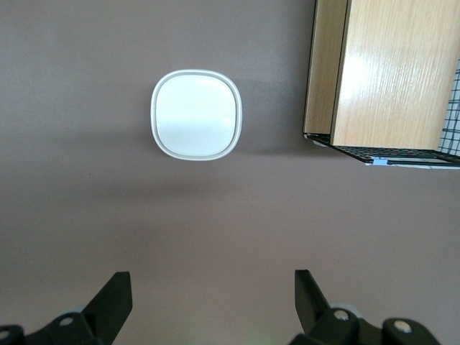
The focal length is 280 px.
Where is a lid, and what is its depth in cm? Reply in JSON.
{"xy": [195, 114], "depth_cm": 39.6}
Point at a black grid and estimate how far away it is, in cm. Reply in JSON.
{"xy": [449, 145], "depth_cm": 37.9}
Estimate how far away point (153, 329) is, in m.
0.647
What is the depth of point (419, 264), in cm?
62.6
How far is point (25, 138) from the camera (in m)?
0.530
